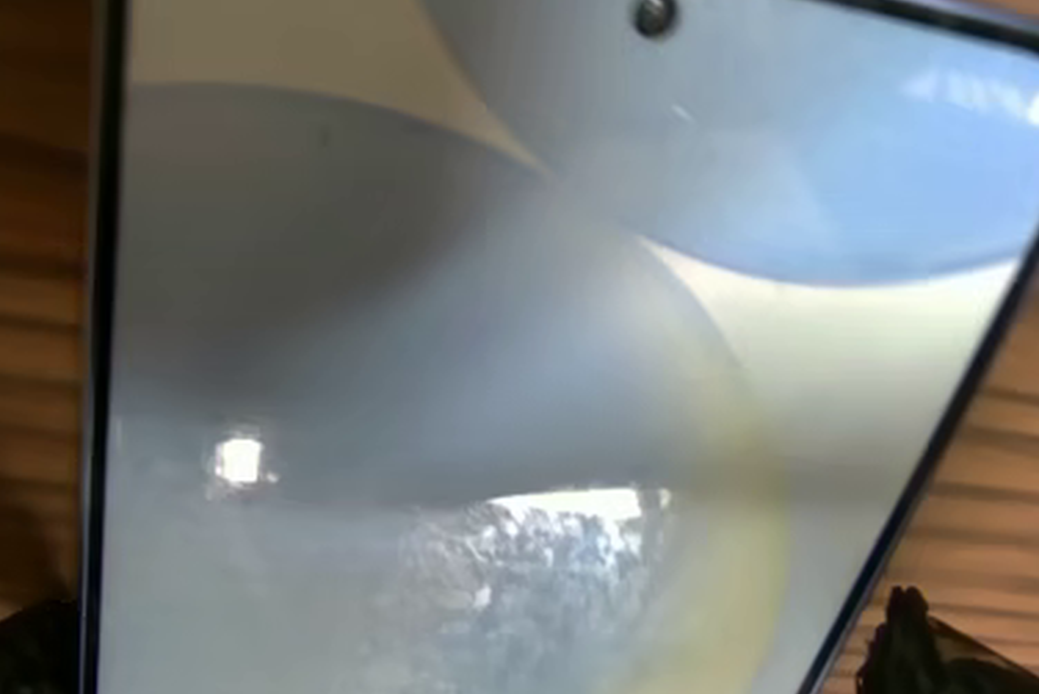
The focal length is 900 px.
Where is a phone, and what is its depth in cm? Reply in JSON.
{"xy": [542, 363], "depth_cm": 8.1}
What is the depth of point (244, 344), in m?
0.079
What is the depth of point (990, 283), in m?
0.083
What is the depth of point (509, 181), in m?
0.074
